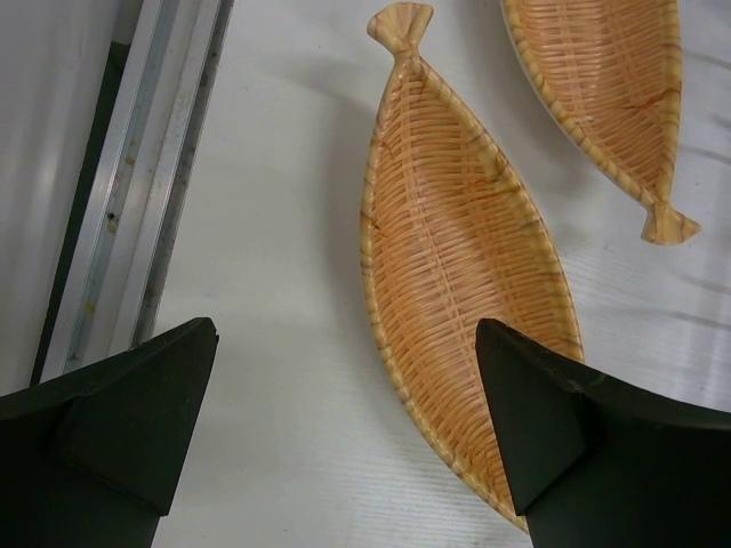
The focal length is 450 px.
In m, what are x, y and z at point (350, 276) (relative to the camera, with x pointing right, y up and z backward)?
(-0.010, 0.002, -0.241)

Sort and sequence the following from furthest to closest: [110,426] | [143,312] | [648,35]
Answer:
[648,35], [143,312], [110,426]

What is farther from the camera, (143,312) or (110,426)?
(143,312)

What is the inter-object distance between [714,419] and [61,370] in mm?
295

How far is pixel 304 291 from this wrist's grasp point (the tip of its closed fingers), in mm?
92

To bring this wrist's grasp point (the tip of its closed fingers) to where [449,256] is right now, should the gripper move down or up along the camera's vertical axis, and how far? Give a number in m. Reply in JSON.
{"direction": "up", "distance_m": 0.029}

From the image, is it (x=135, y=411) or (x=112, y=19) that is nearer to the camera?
(x=135, y=411)

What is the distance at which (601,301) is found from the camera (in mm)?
275

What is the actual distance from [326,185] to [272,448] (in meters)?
0.141

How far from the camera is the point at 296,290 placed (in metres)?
0.236

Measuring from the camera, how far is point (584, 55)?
0.263 metres

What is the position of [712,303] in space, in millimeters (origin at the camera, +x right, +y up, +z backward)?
(228, -15, -293)

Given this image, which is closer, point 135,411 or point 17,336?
point 135,411

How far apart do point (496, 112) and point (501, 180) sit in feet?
0.196

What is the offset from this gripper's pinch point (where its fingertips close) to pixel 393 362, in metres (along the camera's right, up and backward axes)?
(0.018, -0.023, -0.064)

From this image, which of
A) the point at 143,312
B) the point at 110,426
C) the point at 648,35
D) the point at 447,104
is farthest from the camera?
the point at 648,35

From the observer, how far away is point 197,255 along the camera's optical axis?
22.6cm

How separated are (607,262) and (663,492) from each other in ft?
0.805

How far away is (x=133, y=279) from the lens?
0.236 metres

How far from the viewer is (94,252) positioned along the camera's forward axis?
0.840 ft

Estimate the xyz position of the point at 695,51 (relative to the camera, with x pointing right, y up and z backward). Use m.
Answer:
(0.216, 0.151, -0.292)

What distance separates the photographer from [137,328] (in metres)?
0.232

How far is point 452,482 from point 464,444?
0.040 m

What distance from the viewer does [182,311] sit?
224 millimetres

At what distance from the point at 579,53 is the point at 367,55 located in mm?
128

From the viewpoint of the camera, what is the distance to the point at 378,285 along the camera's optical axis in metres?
0.215

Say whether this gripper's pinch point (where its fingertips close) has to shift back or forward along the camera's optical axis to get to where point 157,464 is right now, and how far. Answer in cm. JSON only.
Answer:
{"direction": "back", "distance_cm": 4.4}
